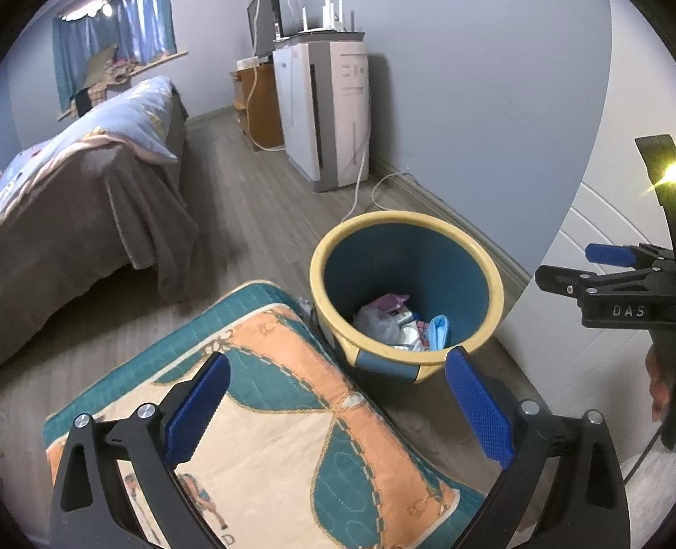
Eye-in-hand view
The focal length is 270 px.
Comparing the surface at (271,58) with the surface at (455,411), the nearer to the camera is the surface at (455,411).
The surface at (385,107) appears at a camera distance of 82.7 cm.
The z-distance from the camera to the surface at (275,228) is 85.4 cm.
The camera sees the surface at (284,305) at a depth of 36.2 cm.
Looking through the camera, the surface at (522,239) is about 55.4 cm away.
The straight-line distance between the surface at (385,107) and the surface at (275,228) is 58.5 cm.
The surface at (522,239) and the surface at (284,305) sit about 58.2 cm from each other.
